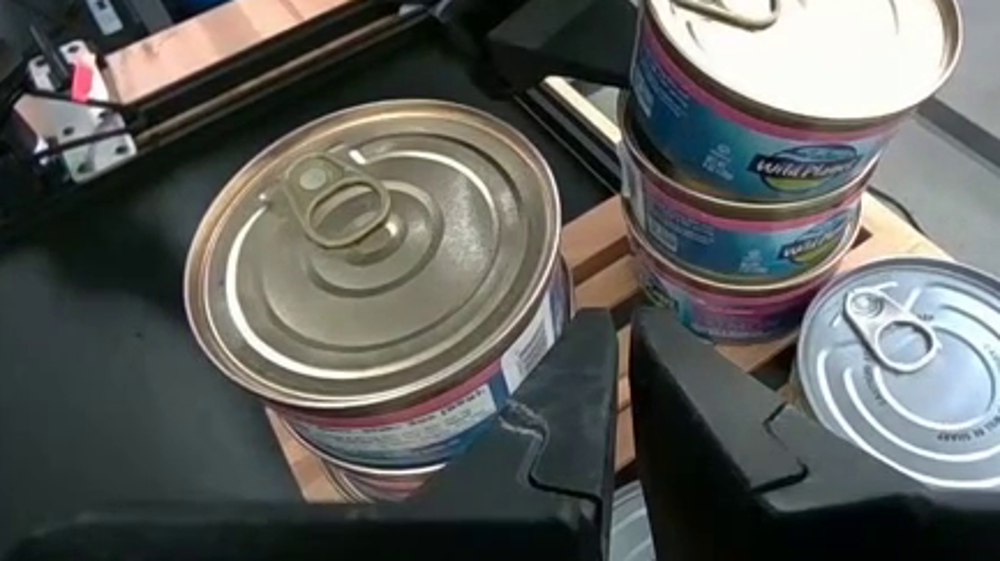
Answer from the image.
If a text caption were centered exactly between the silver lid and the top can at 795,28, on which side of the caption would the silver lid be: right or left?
Left
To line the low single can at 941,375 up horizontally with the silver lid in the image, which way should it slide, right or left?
Left
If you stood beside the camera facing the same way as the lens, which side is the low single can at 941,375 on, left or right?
Right
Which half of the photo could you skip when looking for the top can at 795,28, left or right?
Left
